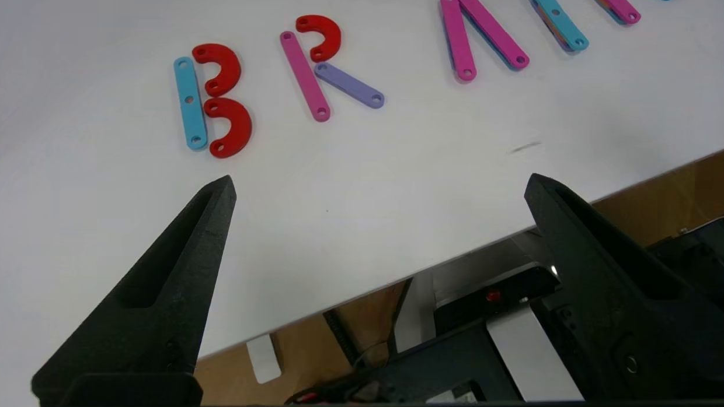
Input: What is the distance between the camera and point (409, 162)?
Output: Along the camera's viewing axis, point (409, 162) is 36.6cm out.
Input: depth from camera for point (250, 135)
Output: Looking through the camera, point (250, 135) is about 37.6cm away.
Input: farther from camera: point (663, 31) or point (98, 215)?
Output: As for point (663, 31) and point (98, 215), the farther away is point (663, 31).
